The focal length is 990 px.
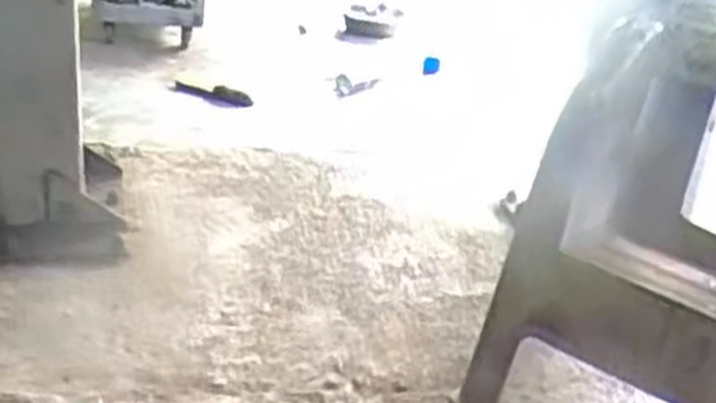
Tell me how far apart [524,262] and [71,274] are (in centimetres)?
73.0

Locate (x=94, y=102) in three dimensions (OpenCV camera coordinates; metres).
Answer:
(-0.622, -0.234, 2.320)

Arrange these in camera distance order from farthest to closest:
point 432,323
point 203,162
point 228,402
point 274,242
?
point 203,162, point 274,242, point 432,323, point 228,402

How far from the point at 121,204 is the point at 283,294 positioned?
1.551 feet

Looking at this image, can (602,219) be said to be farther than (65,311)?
No

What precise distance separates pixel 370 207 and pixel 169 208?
0.45 metres

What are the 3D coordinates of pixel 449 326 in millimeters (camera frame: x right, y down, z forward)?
(155, 213, 1676)

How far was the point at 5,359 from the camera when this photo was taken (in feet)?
4.78

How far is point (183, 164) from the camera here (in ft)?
7.41

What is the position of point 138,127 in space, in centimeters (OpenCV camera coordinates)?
(-53.1, -17.9, 238.4)

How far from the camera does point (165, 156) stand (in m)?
2.31

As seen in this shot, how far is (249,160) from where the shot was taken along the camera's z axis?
2.23 m

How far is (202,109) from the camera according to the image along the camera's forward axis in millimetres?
2478

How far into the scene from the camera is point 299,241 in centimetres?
194.4

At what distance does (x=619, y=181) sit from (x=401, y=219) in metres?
0.79

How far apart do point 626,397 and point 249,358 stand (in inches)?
23.74

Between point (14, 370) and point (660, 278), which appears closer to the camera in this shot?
point (660, 278)

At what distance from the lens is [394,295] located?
70.00 inches

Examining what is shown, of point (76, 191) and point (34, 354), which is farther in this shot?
point (76, 191)

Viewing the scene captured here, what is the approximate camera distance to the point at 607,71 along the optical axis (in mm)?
1278

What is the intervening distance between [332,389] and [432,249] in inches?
19.98

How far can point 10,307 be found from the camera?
5.078 ft

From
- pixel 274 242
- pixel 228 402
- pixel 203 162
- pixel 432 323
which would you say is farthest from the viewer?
pixel 203 162
